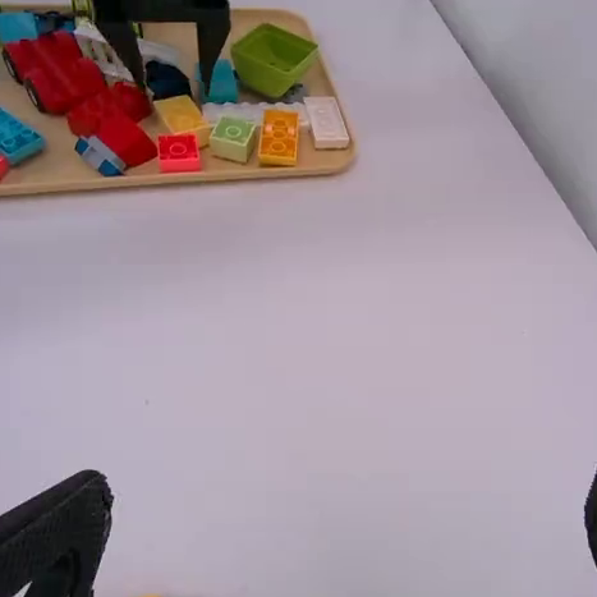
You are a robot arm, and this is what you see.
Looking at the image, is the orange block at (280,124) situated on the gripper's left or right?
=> left
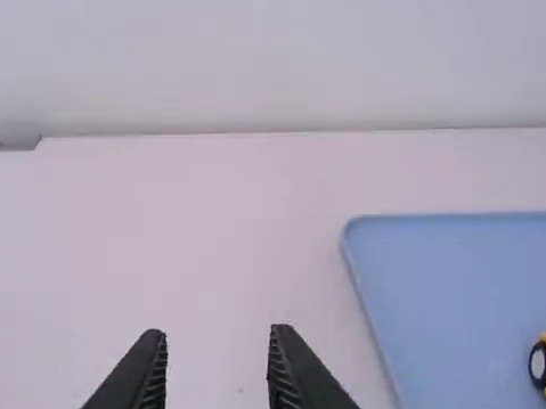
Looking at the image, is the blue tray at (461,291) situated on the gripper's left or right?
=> right
